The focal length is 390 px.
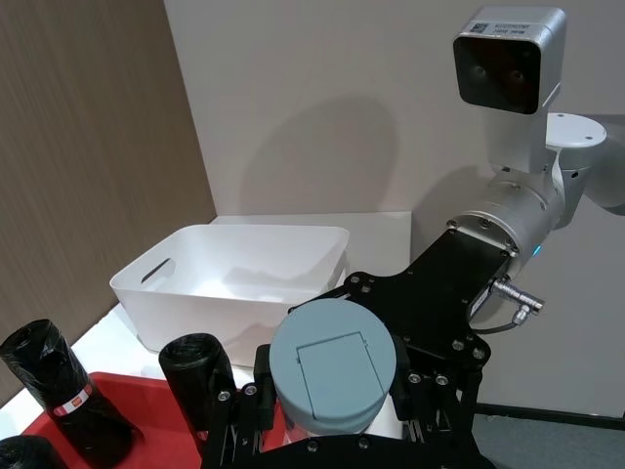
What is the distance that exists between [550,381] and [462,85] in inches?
42.48

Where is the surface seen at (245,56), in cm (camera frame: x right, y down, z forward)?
(-14.1, -35.3, 78.1)

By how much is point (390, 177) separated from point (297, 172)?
208 millimetres

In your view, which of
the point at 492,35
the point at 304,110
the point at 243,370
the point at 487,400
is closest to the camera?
the point at 492,35

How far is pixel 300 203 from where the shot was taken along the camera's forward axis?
91.2 cm

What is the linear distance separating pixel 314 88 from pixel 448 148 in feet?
0.975

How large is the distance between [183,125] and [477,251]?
762 mm

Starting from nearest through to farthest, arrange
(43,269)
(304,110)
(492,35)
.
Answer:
(492,35) → (43,269) → (304,110)

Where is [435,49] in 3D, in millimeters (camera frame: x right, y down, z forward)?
(221, -330, 701)

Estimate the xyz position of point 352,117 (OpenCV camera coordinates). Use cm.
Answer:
(7.7, -23.0, 79.2)

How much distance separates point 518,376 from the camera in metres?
1.020

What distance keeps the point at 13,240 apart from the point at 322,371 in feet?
1.736

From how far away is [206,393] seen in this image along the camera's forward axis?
28.5cm

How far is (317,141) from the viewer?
833 millimetres

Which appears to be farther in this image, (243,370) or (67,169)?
(67,169)

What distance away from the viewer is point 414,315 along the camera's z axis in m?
0.205

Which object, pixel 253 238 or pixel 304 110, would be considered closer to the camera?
pixel 253 238

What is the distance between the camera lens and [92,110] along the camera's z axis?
2.024ft

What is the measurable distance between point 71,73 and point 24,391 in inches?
18.08

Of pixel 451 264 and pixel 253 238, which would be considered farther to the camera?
pixel 253 238

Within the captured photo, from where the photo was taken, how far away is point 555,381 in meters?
1.001

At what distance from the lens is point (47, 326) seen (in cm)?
33.8

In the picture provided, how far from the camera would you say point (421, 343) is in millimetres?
191
